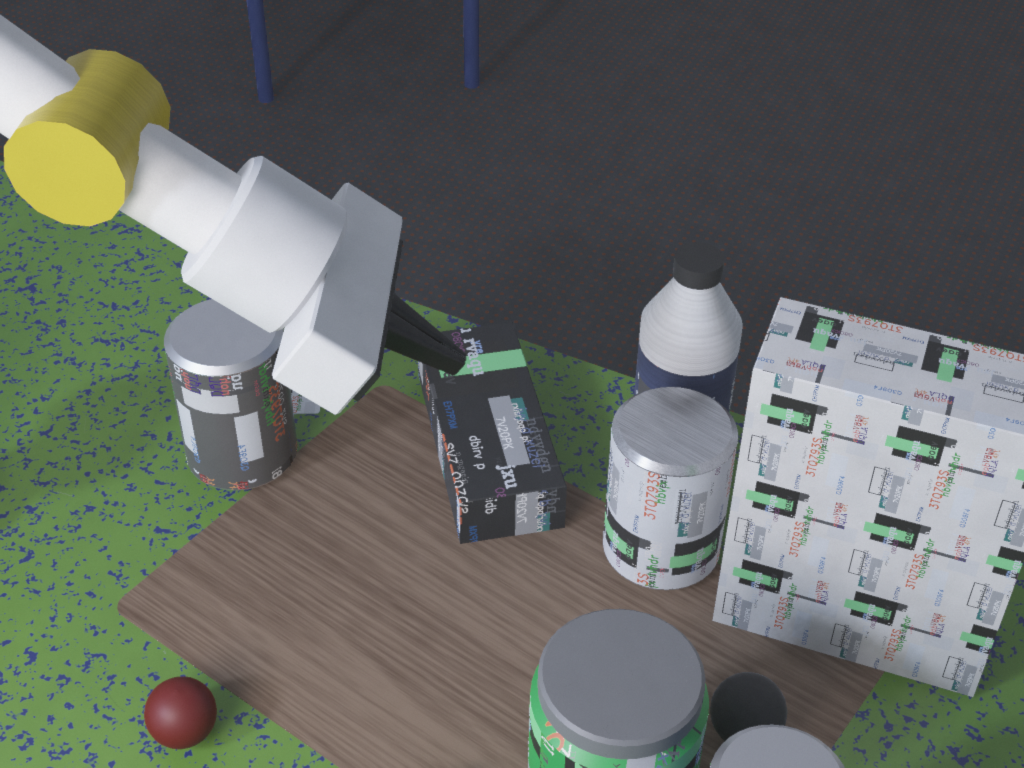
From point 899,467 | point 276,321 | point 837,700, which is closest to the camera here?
point 276,321

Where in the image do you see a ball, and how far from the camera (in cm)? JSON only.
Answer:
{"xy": [180, 712], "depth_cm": 82.2}

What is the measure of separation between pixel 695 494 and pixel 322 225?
0.927 feet

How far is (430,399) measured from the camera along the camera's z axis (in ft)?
3.33

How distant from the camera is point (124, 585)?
36.71 inches

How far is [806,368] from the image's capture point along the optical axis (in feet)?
2.54

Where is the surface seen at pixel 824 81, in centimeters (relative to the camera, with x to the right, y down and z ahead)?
(58.6, -56.7, 282.6)

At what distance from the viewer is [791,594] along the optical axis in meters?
0.88

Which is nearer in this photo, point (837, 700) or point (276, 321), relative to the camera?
point (276, 321)

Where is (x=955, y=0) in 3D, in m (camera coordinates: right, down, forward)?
(0.900, -0.778, 3.057)

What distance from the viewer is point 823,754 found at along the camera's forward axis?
2.316 feet

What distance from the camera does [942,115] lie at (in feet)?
9.01

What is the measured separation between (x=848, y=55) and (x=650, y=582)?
85.95 inches

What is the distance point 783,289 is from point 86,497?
1.57m

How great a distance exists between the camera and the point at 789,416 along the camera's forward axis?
0.79 metres

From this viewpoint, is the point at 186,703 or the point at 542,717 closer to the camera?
the point at 542,717

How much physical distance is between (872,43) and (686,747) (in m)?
2.43

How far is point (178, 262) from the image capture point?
3.829 feet
